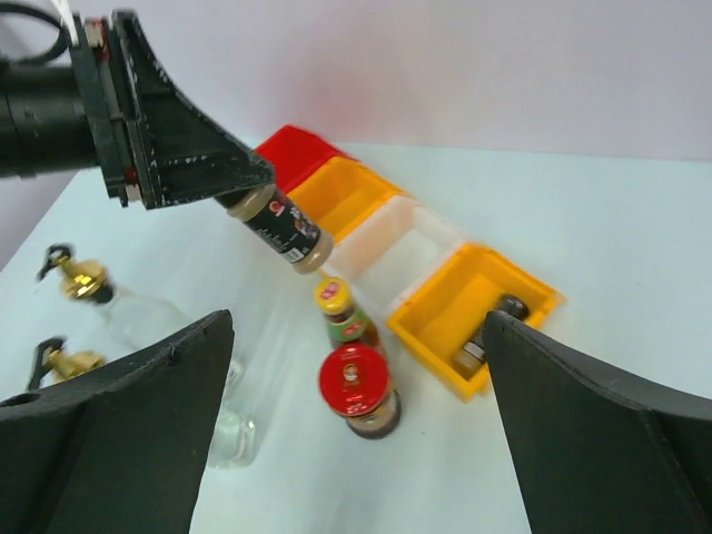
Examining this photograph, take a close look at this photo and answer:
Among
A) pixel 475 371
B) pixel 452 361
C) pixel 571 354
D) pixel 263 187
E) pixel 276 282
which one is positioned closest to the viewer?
pixel 571 354

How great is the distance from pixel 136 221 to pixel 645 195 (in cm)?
79.2

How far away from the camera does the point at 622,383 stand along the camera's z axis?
0.279 ft

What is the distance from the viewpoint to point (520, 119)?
631mm

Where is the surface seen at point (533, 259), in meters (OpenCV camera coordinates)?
(0.224, -0.013, 0.566)

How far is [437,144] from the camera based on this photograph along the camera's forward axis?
2.326ft

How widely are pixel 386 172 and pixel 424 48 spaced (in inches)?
7.48

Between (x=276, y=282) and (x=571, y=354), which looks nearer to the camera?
(x=571, y=354)

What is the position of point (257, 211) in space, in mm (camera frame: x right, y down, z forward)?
(-74, -41, 310)

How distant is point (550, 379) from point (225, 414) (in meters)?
0.496

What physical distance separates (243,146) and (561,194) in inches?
19.19

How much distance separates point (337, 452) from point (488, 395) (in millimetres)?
182

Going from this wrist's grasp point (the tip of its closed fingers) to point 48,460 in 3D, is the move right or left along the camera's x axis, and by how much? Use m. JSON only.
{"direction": "left", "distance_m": 0.045}

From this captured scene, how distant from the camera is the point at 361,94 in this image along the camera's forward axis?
0.662 m

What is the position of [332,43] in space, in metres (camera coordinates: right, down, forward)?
(-0.040, -0.314, 0.602)

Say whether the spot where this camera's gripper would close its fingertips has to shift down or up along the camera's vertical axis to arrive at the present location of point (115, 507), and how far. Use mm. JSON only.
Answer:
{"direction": "down", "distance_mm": 27}

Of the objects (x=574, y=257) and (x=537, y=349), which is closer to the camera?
(x=537, y=349)

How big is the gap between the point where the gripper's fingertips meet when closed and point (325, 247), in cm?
20.3

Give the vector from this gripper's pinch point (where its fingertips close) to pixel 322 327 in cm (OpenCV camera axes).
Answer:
(-5.0, 5.9, 42.5)

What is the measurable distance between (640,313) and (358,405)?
0.358 metres

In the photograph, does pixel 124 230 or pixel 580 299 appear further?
pixel 124 230

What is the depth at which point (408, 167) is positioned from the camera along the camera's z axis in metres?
0.692

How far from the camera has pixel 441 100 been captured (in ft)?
2.091

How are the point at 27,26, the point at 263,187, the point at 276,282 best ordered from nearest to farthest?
the point at 263,187, the point at 276,282, the point at 27,26

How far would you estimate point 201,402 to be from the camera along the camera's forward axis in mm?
121

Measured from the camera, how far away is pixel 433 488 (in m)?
0.451

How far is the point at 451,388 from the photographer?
0.474 metres
